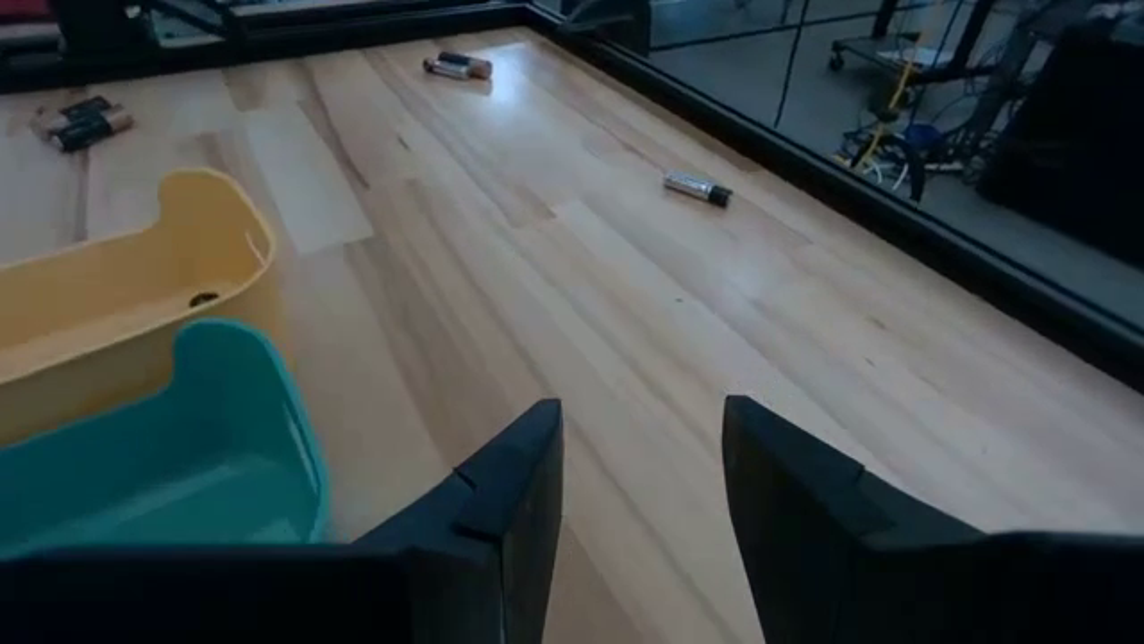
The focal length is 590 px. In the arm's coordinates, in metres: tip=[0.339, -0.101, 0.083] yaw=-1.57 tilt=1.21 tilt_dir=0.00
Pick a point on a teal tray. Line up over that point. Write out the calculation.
Teal tray: pixel (188, 467)
Going straight down, the gripper lands at: (608, 632)
Error right in the image ≈ -0.142 m
Error up in the image ≈ 0.046 m
Image right, in the arm's axes = (cos(yaw), sin(yaw)) = (cos(-1.57), sin(-1.57)) = (0.001, -1.000)
Image up, in the arm's axes = (-sin(yaw), cos(yaw)) = (1.000, 0.001)
Move = error right × image right + error up × image up = -0.142 × (0.001, -1.000) + 0.046 × (1.000, 0.001) = (0.046, 0.142) m
New position = tip + move = (0.339, -0.101) + (0.046, 0.142) = (0.385, 0.041) m
Length of the move = √(0.046² + 0.142²) = 0.149 m
Lined up before the move (within 0.02 m)? 0.149 ≥ 0.02, so no
